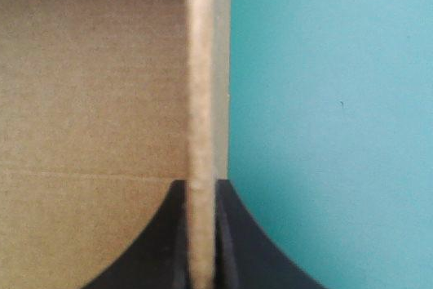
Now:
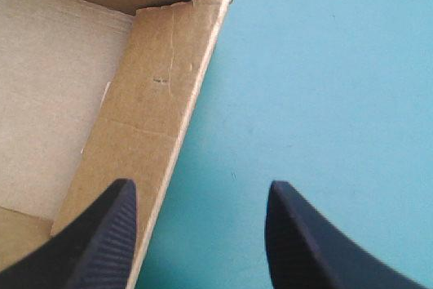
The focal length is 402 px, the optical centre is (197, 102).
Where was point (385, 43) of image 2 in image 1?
[398, 125]
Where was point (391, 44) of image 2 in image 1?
[404, 126]
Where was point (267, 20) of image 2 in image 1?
[283, 104]
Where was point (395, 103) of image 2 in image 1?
[410, 184]
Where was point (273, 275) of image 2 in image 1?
on the gripper
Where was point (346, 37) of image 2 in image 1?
[358, 119]
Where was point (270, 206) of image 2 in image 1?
on the gripper
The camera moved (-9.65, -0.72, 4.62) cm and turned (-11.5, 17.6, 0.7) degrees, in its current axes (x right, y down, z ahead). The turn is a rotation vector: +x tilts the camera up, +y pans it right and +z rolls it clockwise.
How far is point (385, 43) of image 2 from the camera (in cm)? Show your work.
Same point in image 1: (398, 125)
Lens distortion: small
With the camera's turn undone = (398, 125) rotated by (11.5, -17.6, -0.7) degrees = (261, 43)
Shift in x = 261 - 385 = -124 px
Pixels from centre = 261 - 197 = 64 px
Depth = (focal length · move right - pixels from centre · move ahead) / shift = (402 · (-9.65) - 64 · 4.62) / (-124) = (-3879.3 - 295.68) / (-124) = -4174.98 / (-124) = 33.7 cm
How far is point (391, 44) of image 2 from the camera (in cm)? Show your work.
Same point in image 1: (404, 126)
Lens distortion: small
With the camera's turn undone = (404, 126) rotated by (11.5, -17.6, -0.7) degrees = (266, 44)
Shift in x = 266 - 391 = -125 px
Pixels from centre = 266 - 197 = 69 px
Depth = (focal length · move right - pixels from centre · move ahead) / shift = (402 · (-9.65) - 69 · 4.62) / (-125) = (-3879.3 - 318.78) / (-125) = -4198.08 / (-125) = 33.6 cm
